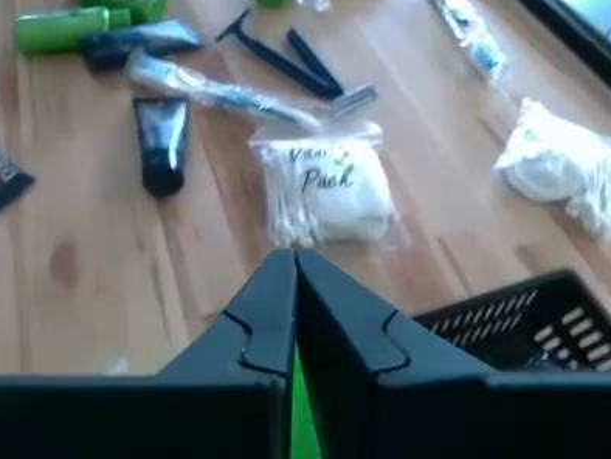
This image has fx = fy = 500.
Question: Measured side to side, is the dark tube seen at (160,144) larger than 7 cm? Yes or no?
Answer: No.

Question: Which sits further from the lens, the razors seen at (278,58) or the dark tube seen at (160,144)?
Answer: It would be the razors.

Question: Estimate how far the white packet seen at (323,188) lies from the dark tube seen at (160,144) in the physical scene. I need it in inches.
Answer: Roughly 4.6 in in a straight line.

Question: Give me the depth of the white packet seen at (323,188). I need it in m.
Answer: Maybe 0.335 m.

